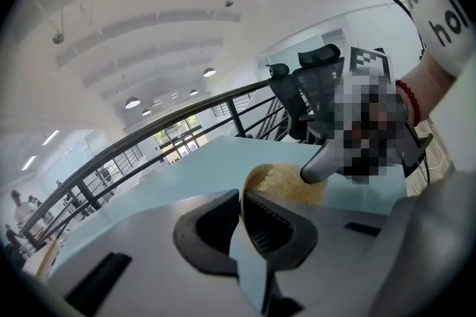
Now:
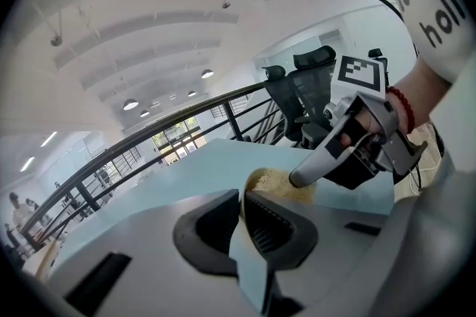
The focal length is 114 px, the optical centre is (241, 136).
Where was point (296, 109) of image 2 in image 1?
[300, 107]
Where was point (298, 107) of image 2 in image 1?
[302, 105]
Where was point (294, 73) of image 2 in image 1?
[298, 70]
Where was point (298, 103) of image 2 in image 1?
[302, 101]
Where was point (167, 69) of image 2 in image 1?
[169, 67]
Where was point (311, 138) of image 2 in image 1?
[318, 135]
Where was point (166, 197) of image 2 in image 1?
[167, 196]
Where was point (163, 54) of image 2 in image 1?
[165, 52]
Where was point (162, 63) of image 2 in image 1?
[164, 61]
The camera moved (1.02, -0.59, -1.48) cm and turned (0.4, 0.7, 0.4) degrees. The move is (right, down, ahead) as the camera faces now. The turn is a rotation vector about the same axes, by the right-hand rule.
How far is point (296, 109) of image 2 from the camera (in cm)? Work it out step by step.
In image 1: (300, 107)
Lens distortion: small
Corrected for the turn = (300, 107) rotated by (-0.4, -0.7, -0.4) degrees = (298, 108)
Parallax in x = 298 - 296 = 2 px, too small to triangulate
Depth: about 103.5 cm
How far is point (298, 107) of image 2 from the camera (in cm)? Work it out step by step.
In image 1: (302, 105)
Lens distortion: too large to triangulate
Depth: about 104.9 cm
